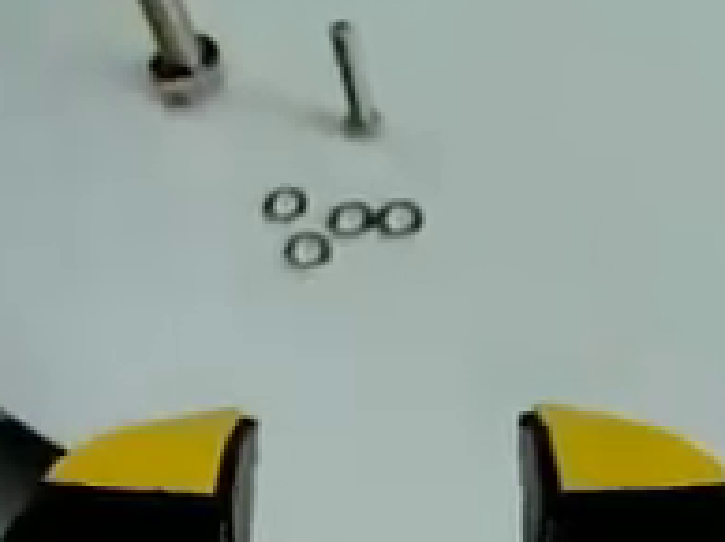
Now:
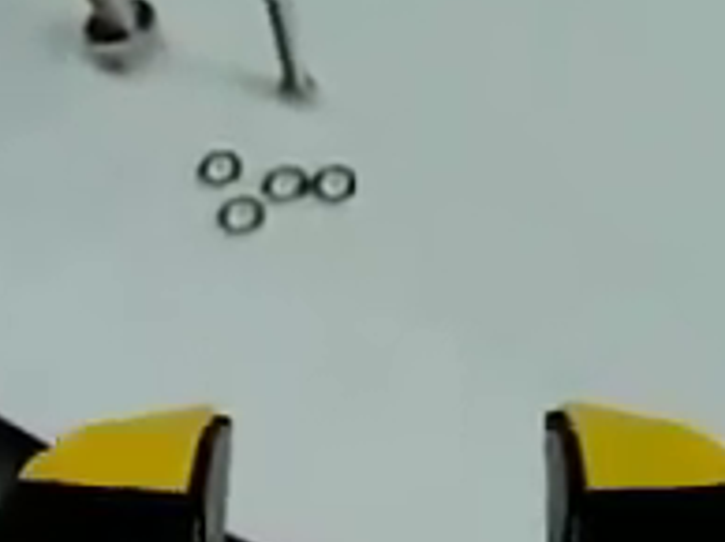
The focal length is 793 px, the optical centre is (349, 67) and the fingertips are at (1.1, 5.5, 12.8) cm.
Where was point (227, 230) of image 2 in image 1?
[293, 265]
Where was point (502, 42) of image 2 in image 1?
[564, 73]
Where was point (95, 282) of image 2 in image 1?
[158, 316]
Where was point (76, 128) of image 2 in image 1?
[139, 166]
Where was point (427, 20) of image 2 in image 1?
[490, 52]
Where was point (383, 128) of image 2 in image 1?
[447, 159]
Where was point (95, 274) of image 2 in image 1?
[158, 308]
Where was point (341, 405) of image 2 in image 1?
[402, 437]
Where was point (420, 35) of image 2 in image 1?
[483, 67]
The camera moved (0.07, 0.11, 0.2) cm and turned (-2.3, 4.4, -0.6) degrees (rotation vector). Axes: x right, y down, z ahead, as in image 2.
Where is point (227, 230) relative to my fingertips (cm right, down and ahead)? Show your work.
In image 1: (293, 265)
Lens distortion: small
With the camera's turn undone = (293, 265) rotated by (2.3, -4.4, 0.6) degrees = (230, 232)
Shift in x = 230 - 227 = 3 px, too small to triangulate
Depth by eye: about 30.5 cm
Right of the camera: about -4.8 cm
Down from the camera: about 6.4 cm
From the fingertips = (right, down, depth) - fingertips = (-4.8, 6.4, 30.5) - (1.1, 5.5, 12.8) = (-5.9, 0.9, 17.7) cm
Would closing now pinch that exact spot? no
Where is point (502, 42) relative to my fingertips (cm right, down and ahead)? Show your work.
In image 1: (564, 73)
Lens distortion: small
With the camera's turn undone = (564, 73) rotated by (2.3, -4.4, 0.6) degrees = (500, 43)
Shift in x = 500 - 502 = -2 px, too small to triangulate
Depth by eye: about 35.8 cm
Right of the camera = (x - centre x) * depth / focal length = (502 - 349) * 35.8 / 793 = 6.9 cm
Down from the camera = (y - centre y) * depth / focal length = (42 - 67) * 35.8 / 793 = -1.1 cm
From the fingertips = (right, down, depth) - fingertips = (6.9, -1.1, 35.8) - (1.1, 5.5, 12.8) = (5.8, -6.6, 23.0) cm
Would closing now pinch that exact spot? no
